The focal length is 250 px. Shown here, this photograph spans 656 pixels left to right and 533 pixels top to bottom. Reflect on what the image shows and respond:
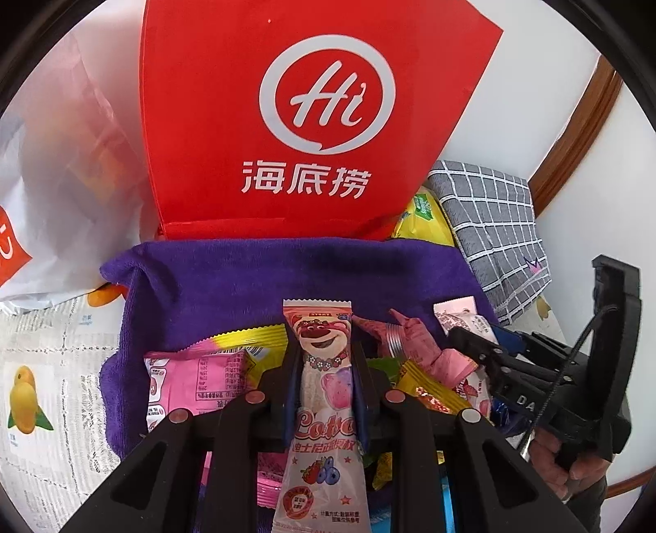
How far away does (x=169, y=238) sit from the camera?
0.17 m

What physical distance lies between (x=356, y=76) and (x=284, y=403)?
0.16 metres

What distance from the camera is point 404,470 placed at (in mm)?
47

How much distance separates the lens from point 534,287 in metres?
0.30

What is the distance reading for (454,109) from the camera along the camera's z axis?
13.6 centimetres

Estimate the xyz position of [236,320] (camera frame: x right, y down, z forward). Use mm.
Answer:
(-67, 27, 185)

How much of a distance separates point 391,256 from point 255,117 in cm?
17.7

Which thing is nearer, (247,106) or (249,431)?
(249,431)

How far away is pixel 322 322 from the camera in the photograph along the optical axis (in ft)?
0.40

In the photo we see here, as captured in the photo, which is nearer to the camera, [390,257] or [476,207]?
[390,257]

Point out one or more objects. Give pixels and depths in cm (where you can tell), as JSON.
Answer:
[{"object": "long bear-print snack packet", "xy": [322, 369], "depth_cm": 9.8}, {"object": "tall red paper bag", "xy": [295, 123], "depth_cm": 12.9}, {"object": "purple cloth", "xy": [230, 283], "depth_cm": 19.7}, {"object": "yellow wrapper", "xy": [427, 390], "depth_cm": 12.8}, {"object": "white shopping bag", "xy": [62, 172]}, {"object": "pink packet", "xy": [197, 377], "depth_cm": 10.6}]

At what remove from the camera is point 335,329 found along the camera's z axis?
11.6 cm

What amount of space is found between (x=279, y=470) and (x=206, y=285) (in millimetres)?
149

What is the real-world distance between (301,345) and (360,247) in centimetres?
13.8

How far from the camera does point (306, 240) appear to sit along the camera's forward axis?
8.21 inches

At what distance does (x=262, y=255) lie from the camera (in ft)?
0.66

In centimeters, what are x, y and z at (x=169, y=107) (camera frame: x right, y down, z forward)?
(-8.5, -9.8, 9.3)

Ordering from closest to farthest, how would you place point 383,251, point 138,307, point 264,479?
point 264,479 < point 138,307 < point 383,251
